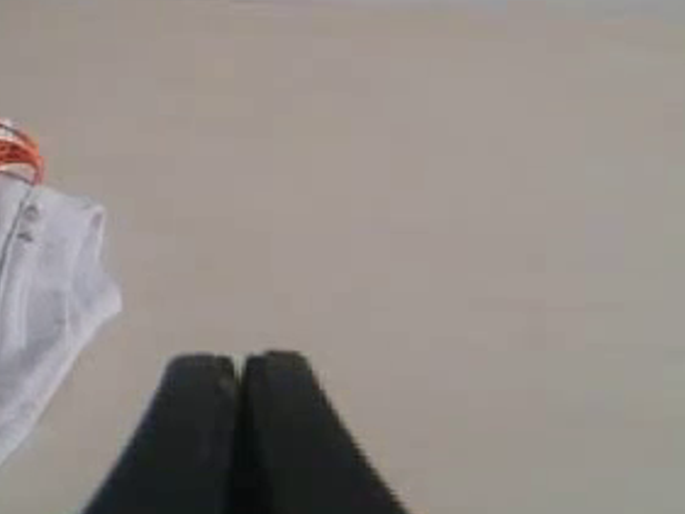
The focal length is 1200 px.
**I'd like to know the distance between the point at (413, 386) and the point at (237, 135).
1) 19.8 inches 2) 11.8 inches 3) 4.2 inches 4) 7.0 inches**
4

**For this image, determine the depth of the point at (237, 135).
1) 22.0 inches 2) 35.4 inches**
1

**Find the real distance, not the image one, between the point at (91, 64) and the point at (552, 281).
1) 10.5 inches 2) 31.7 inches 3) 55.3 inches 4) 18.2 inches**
1

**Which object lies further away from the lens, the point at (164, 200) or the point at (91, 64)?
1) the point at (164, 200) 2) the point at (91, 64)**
2

